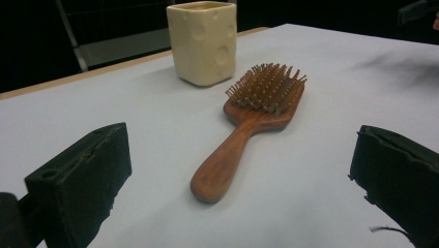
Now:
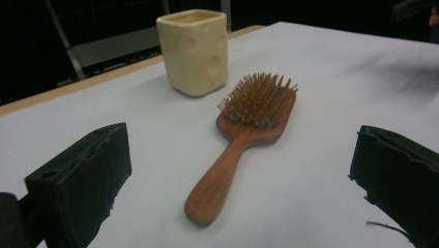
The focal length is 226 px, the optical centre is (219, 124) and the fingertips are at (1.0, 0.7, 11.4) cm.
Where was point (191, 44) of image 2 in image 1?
[200, 31]
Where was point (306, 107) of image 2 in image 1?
[315, 99]
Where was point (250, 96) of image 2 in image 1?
[258, 82]
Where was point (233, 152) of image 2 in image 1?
[241, 134]
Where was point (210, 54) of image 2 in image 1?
[219, 43]
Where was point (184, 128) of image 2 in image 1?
[191, 114]
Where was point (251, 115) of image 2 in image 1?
[259, 99]
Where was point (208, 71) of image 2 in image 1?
[216, 61]
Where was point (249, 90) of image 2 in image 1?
[257, 76]
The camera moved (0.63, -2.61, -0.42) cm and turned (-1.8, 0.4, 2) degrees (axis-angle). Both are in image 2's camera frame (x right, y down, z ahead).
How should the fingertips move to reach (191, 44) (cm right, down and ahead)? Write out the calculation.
Match in image 1: (200, 31)
Lens distortion: small
Without the rotation = (200, 31) rotated by (1.8, -0.4, -2) degrees = (195, 23)
Shift in y = 23 − 44 = -21 px
Pixels from centre = 23 − 124 = -101 px
Depth = (focal length × move down − pixels from centre × move ahead) / shift = (226 × (-2.61) − (-101) × (-0.42)) / (-21) = (-589.86 − 42.42) / (-21) = -632.28 / (-21) = 30.1 cm
Right of the camera = (x − centre x) × depth / focal length = (191 − 219) × 30.1 / 226 = -3.7 cm
Down from the camera = (y − centre y) × depth / focal length = (44 − 124) × 30.1 / 226 = -10.7 cm
From the fingertips = (right, down, depth) − fingertips = (-3.7, -10.7, 30.1) − (1.0, 0.7, 11.4) = (-4.7, -11.4, 18.7) cm
Would closing now pinch that exact spot? no
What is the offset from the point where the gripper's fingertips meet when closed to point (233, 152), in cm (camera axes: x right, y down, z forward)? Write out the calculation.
Match in image 1: (241, 134)
Lens distortion: small
Without the rotation = (241, 134) rotated by (1.8, -0.4, -2) degrees = (240, 126)
Shift in y = 126 − 152 = -26 px
Pixels from centre = 126 − 124 = 2 px
Depth = (focal length × move down − pixels from centre × move ahead) / shift = (226 × (-2.61) − 2 × (-0.42)) / (-26) = (-589.86 − (-0.84)) / (-26) = -589.02 / (-26) = 22.7 cm
Right of the camera = (x − centre x) × depth / focal length = (233 − 219) × 22.7 / 226 = 1.4 cm
Down from the camera = (y − centre y) × depth / focal length = (152 − 124) × 22.7 / 226 = 2.8 cm
From the fingertips = (right, down, depth) − fingertips = (1.4, 2.8, 22.7) − (1.0, 0.7, 11.4) = (0.4, 2.1, 11.3) cm
Would closing now pinch that exact spot? no
